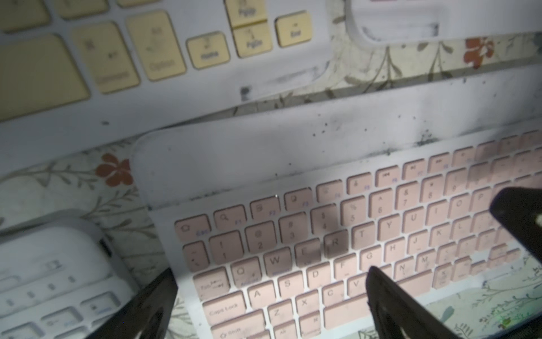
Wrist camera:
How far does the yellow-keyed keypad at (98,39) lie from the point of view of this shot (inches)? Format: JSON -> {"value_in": 2.4}
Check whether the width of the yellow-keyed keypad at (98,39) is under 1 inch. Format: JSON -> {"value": true}
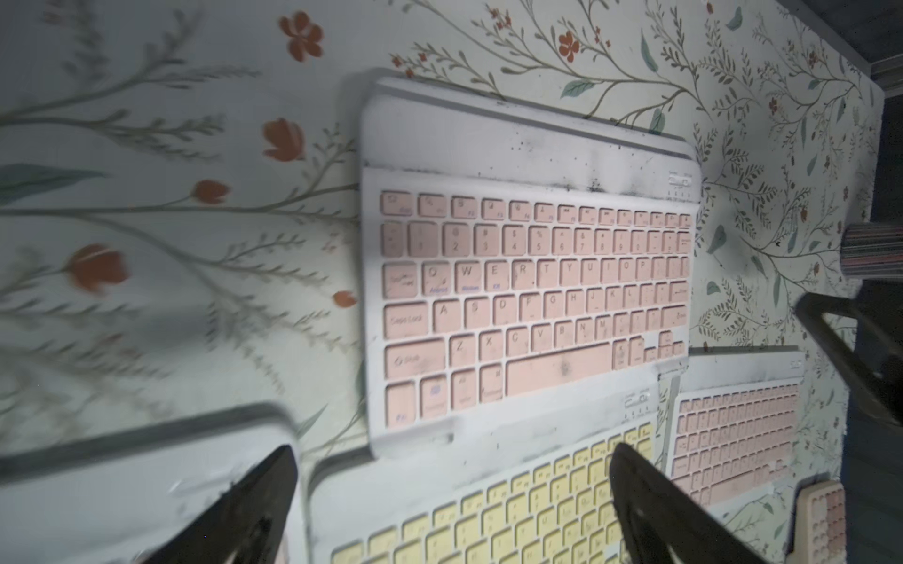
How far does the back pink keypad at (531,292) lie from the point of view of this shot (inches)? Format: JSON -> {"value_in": 7.1}
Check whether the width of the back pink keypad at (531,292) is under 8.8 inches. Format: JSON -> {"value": true}
